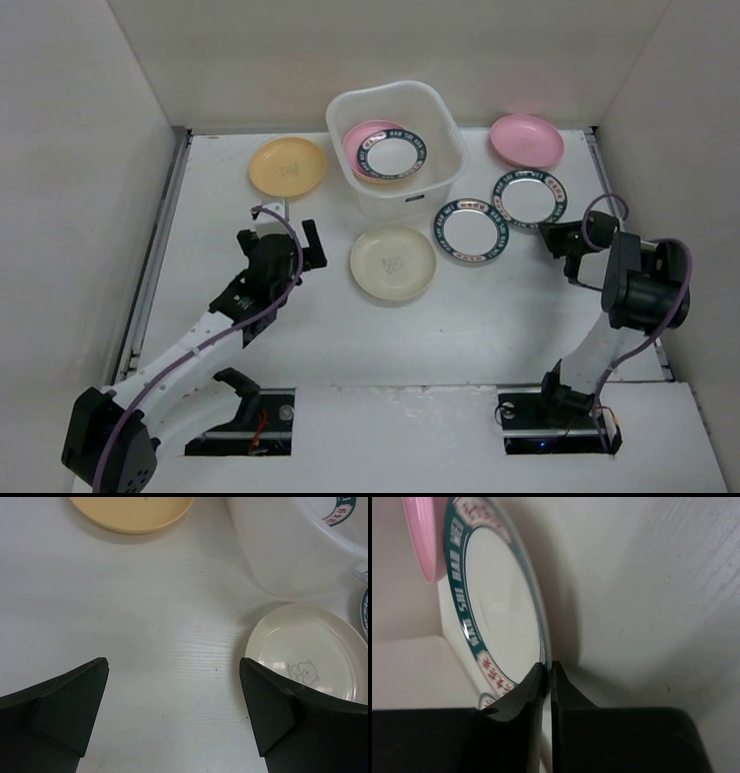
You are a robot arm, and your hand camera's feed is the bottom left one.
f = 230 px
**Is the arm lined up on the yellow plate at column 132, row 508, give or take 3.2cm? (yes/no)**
no

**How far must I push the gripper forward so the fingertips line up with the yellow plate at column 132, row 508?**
0.288m

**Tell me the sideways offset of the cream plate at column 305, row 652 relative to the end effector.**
right: 0.178m

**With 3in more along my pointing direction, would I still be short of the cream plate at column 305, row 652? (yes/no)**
yes

